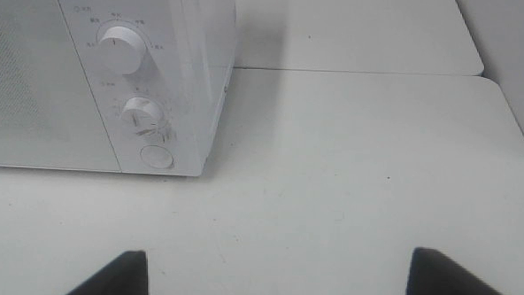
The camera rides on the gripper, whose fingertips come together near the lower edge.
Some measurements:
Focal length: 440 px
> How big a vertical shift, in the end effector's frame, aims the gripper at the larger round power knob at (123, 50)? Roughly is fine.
3 cm up
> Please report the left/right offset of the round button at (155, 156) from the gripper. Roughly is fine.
13 cm left
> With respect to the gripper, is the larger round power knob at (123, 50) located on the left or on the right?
left
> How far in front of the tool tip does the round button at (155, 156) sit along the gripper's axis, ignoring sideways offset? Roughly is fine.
36 cm
